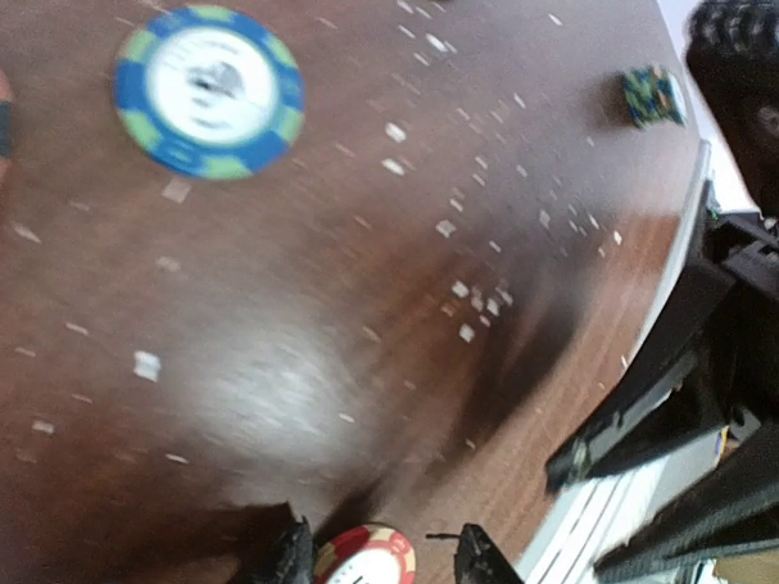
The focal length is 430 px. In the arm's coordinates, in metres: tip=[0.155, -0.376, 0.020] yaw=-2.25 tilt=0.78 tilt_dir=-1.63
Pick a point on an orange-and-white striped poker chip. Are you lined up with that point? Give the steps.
Orange-and-white striped poker chip: at (366, 567)
Where the gripper would land if it went straight down: (358, 529)
Offset right in the image ≈ 0.002 m
Offset up in the image ≈ -0.012 m
Image right, in the arm's axes = (cos(yaw), sin(yaw)) = (cos(-2.25), sin(-2.25)) = (-0.628, -0.778)
Image up, in the arm's axes = (-sin(yaw), cos(yaw)) = (0.778, -0.628)
Move = offset right × image right + offset up × image up = 0.002 × (-0.628, -0.778) + (-0.012) × (0.778, -0.628) = (-0.011, 0.006) m
New position = tip + move = (0.155, -0.376) + (-0.011, 0.006) = (0.144, -0.370) m
Length of the move = √((-0.011)² + 0.006²) = 0.013 m
Lined up (within 0.02 m)? 0.013 < 0.02, so yes
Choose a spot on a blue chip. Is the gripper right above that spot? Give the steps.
Blue chip: at (209, 90)
Where the gripper would land if it went straight down: (358, 529)
Offset right in the image ≈ -0.039 m
Offset up in the image ≈ 0.099 m
Image right, in the arm's axes = (cos(yaw), sin(yaw)) = (cos(-2.25), sin(-2.25)) = (-0.628, -0.778)
Image up, in the arm's axes = (-sin(yaw), cos(yaw)) = (0.778, -0.628)
Move = offset right × image right + offset up × image up = -0.039 × (-0.628, -0.778) + 0.099 × (0.778, -0.628) = (0.102, -0.032) m
New position = tip + move = (0.155, -0.376) + (0.102, -0.032) = (0.257, -0.408) m
Length of the move = √(0.102² + (-0.032)²) = 0.107 m
Lined up (within 0.02 m)? 0.107 ≥ 0.02, so no
